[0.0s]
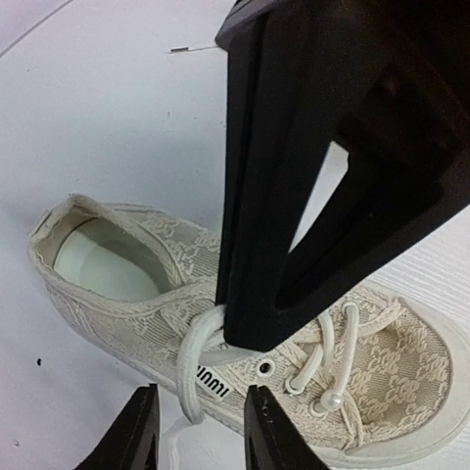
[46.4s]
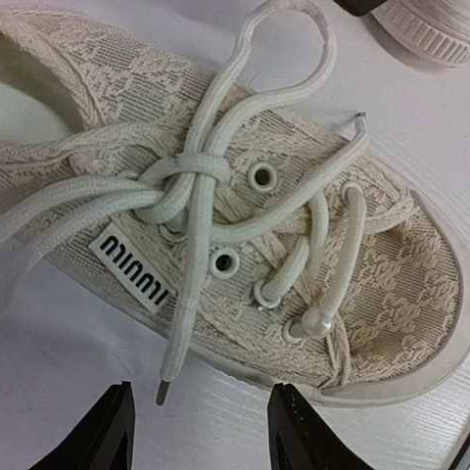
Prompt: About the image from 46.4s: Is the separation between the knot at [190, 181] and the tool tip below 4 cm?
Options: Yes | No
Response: No

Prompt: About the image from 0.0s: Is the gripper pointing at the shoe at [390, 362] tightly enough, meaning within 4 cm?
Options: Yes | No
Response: No

